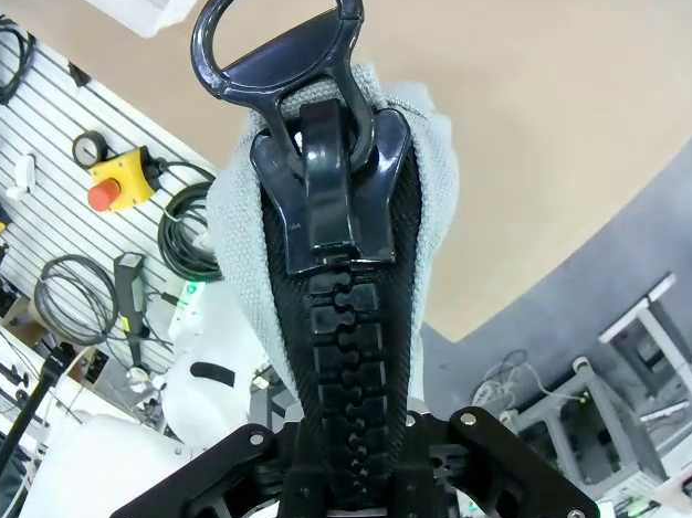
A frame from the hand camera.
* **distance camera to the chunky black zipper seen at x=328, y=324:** 7.3 cm.
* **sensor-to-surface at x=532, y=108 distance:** 35.9 cm.
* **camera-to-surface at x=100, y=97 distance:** 48.0 cm.
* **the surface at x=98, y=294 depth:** 66.1 cm.
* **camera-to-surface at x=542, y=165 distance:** 39.1 cm.
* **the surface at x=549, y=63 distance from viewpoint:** 33.2 cm.
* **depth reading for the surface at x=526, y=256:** 45.4 cm.
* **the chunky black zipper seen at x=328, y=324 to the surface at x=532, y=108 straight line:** 38.1 cm.
